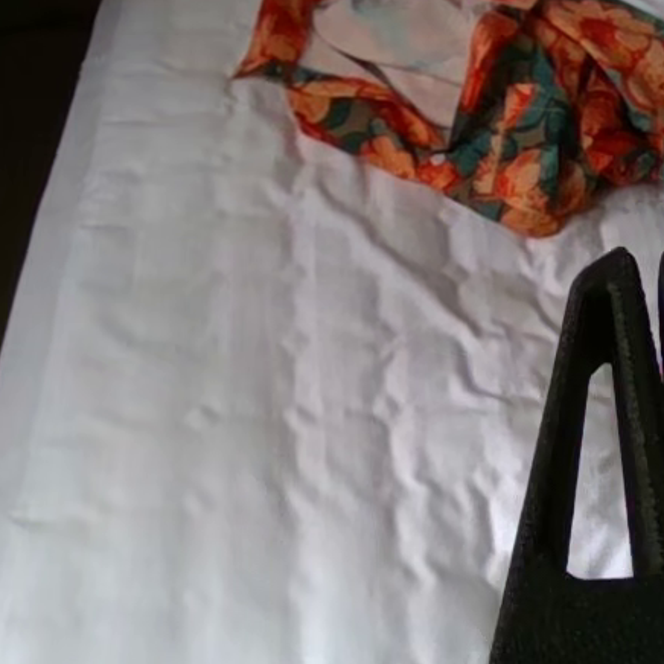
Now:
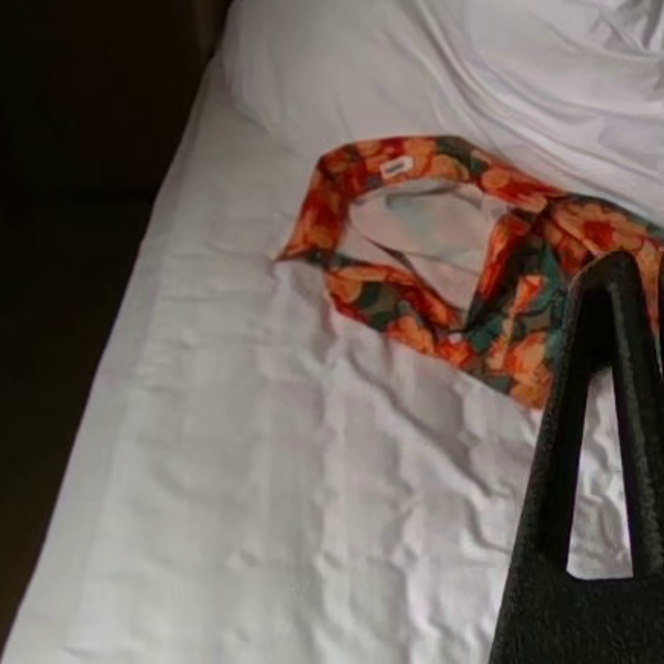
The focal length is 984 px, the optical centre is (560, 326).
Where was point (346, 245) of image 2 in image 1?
[310, 57]
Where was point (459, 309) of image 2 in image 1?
[441, 127]
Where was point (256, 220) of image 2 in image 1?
[209, 31]
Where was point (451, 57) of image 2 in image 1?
out of view
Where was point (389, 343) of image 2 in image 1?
[363, 167]
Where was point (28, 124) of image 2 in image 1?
out of view
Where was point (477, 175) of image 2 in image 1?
out of view
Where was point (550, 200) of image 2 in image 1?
out of view
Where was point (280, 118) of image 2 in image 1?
out of view
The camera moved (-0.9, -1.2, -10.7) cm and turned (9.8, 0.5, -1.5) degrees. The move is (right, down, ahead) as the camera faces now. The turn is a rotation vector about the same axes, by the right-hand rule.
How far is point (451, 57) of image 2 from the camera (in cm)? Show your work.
In image 1: out of view, so can't triangulate
Estimated depth ~ 107.7 cm
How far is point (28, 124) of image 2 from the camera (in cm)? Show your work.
In image 1: out of view, so can't triangulate
Estimated depth ~ 185.1 cm
